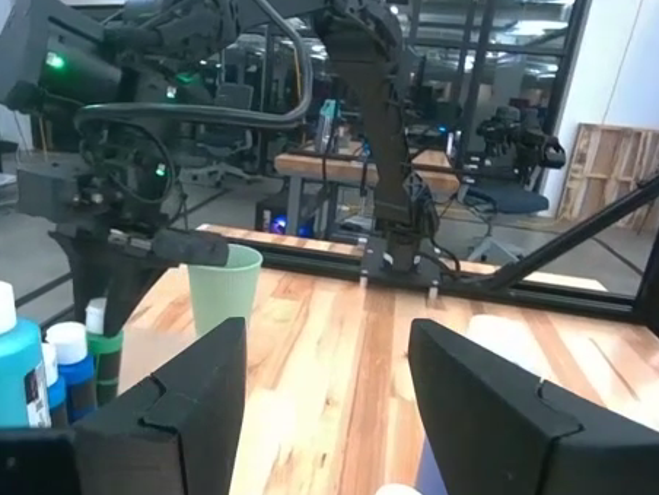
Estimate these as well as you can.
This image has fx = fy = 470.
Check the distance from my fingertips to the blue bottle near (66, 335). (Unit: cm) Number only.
29.4
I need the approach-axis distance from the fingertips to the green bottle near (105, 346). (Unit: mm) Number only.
233
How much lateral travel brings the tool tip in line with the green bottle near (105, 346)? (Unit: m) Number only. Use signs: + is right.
-0.165
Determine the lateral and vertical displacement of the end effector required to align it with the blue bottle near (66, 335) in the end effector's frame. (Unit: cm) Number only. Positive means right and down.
[-17.9, 11.4]
